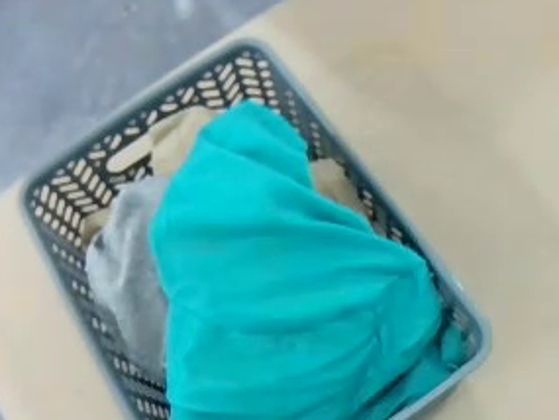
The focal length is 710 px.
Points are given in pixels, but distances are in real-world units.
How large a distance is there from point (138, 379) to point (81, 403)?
0.12 meters

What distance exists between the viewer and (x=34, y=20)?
198.7cm

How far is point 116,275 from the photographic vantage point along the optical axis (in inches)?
17.47

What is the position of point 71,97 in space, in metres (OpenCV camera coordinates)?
(-0.555, -0.306, 1.839)

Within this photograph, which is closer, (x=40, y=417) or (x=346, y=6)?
(x=40, y=417)

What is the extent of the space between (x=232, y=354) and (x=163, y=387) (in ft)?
0.44

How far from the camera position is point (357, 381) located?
1.463 ft

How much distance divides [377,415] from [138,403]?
165 mm

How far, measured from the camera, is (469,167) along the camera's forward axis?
0.60 metres

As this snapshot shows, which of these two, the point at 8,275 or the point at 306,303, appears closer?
the point at 306,303

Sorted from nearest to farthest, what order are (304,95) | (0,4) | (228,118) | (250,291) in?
(250,291) < (228,118) < (304,95) < (0,4)

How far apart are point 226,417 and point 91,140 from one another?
0.23 meters

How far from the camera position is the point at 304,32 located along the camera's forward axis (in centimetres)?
68.7

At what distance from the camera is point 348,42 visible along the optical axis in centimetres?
67.4

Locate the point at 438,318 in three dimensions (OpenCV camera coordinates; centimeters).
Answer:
(10.2, 7.0, 44.8)

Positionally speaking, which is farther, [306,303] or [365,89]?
[365,89]

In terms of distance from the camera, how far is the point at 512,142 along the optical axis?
600 mm

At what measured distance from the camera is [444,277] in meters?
0.44

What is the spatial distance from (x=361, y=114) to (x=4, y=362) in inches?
15.49

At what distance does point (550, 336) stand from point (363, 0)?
37.2 centimetres

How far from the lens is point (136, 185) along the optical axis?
1.474ft

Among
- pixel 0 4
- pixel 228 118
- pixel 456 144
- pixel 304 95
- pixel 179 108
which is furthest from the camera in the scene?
pixel 0 4

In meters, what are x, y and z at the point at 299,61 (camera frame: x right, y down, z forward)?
(0.017, -0.142, 0.674)
